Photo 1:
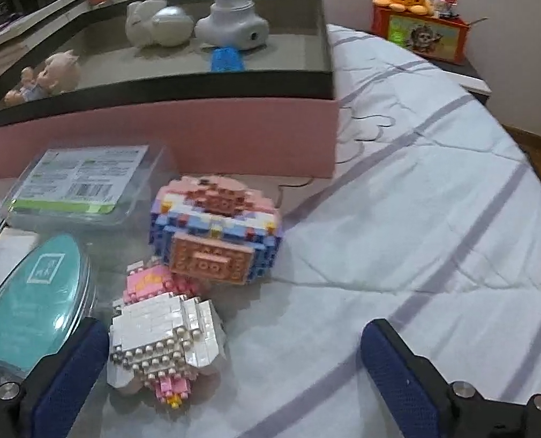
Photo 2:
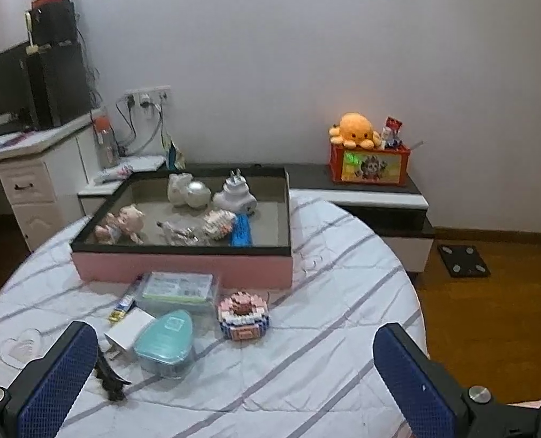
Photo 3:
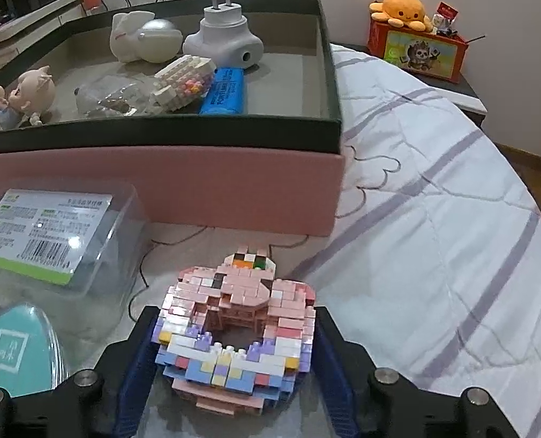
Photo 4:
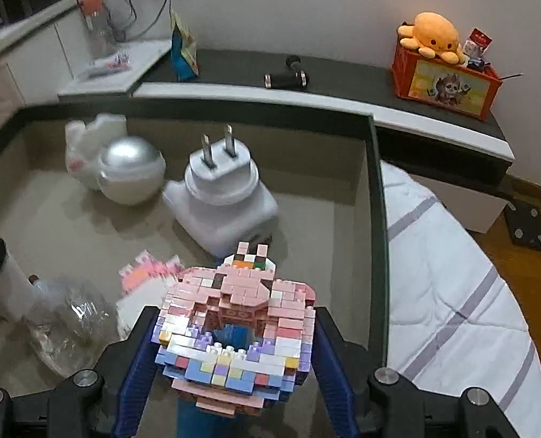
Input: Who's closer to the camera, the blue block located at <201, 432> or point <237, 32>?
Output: The blue block located at <201, 432>.
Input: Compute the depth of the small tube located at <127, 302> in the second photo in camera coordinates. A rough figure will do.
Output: Roughly 33 cm.
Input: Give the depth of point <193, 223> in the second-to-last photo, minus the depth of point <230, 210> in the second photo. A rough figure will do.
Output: -35 cm.
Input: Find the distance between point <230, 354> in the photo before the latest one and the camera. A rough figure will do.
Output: Roughly 9 cm.
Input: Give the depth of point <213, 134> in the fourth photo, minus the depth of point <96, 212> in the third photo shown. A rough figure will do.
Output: 9 cm.
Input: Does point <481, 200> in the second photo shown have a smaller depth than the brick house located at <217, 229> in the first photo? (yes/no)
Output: No.
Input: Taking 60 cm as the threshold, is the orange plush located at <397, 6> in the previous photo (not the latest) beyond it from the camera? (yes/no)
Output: Yes.
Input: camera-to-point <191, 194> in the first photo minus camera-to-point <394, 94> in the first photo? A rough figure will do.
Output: Roughly -9 cm.
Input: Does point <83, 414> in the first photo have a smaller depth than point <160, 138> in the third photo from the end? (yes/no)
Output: Yes.
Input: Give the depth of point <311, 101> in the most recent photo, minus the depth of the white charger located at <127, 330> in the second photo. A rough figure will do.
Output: 56 cm.
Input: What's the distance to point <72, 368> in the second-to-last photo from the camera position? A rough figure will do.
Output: Roughly 10 cm.
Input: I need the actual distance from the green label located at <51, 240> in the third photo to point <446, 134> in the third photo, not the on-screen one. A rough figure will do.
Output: Roughly 24 cm.
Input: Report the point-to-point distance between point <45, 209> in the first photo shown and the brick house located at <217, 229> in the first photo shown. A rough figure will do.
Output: Roughly 9 cm.
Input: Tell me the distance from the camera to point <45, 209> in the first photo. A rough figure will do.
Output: Roughly 13 cm.
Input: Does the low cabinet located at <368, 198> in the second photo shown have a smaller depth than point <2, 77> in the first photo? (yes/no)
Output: No.
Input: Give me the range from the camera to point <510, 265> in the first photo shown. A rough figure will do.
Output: Roughly 13 cm.
